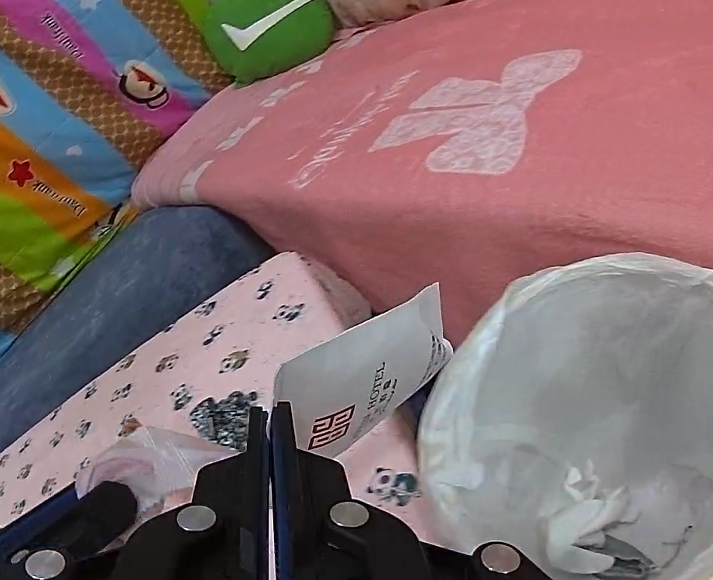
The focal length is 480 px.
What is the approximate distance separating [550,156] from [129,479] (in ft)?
1.353

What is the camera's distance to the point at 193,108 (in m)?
1.192

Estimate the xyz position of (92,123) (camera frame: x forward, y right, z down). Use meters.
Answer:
(0.988, -0.622, -0.417)

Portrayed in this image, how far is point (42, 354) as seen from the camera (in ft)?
2.609

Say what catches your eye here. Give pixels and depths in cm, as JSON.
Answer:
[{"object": "trash bin", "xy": [622, 299], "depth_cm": 33.5}, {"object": "white hotel packet", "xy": [362, 388], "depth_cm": 16.0}]

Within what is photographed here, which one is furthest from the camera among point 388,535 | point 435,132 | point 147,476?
point 435,132

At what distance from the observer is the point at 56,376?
0.706m

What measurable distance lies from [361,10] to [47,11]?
793 mm

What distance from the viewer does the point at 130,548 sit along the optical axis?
63 mm

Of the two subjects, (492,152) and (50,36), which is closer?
(492,152)

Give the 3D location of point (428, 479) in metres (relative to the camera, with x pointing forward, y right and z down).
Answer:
(0.272, 0.047, 0.113)

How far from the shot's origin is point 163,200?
1.021 metres

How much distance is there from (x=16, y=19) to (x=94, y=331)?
2.564 ft

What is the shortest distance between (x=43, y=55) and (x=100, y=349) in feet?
2.365

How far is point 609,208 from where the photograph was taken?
333 mm

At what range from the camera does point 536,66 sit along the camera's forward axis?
0.532 metres

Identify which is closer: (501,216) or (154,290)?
(501,216)

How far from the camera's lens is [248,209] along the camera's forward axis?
29.78 inches
